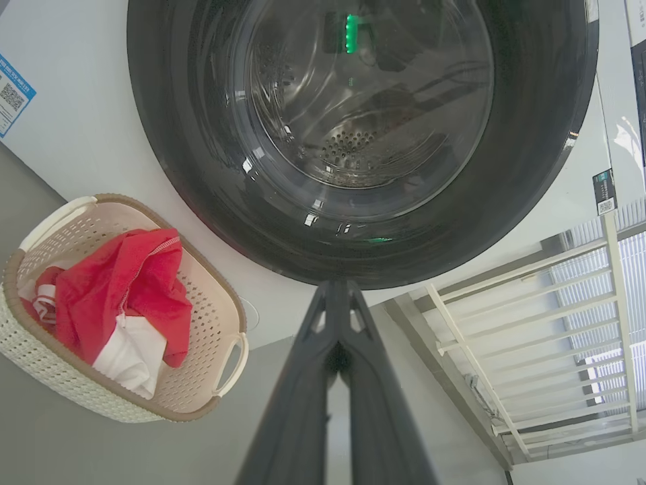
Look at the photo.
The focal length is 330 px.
pixel column 189, row 191 rearward offset from pixel column 461, row 35: 100 mm.
more distant: pixel column 145, row 248 or pixel column 497, row 329: Pixel column 497, row 329.
farther from camera (pixel column 198, row 71 vs pixel column 553, row 137): Pixel column 198, row 71.
pixel column 252, row 120 z distance from camera: 445 mm.
